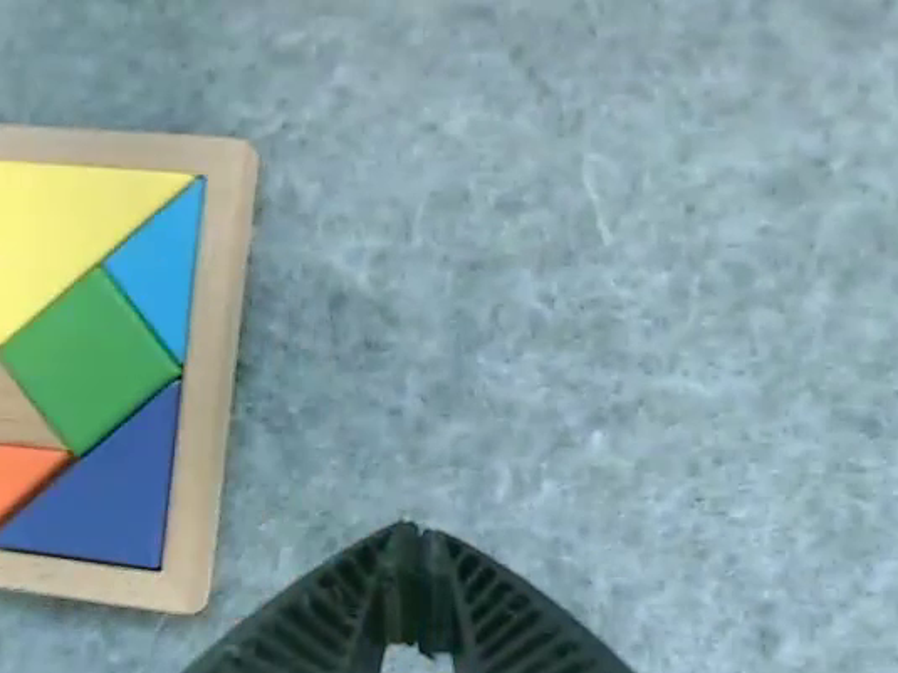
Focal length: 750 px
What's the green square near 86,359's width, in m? Around 0.035 meters
